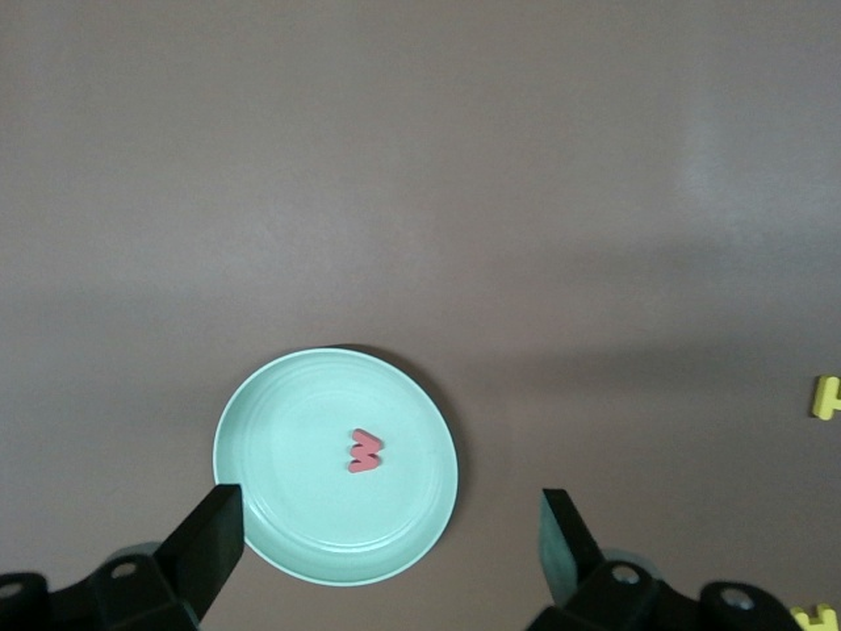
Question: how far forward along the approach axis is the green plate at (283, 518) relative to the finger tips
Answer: 0.259 m or so.

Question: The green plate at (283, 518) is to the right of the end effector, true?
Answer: Nope

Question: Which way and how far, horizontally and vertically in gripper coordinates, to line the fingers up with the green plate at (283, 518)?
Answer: Move 0.111 m to the left and 0.130 m down.

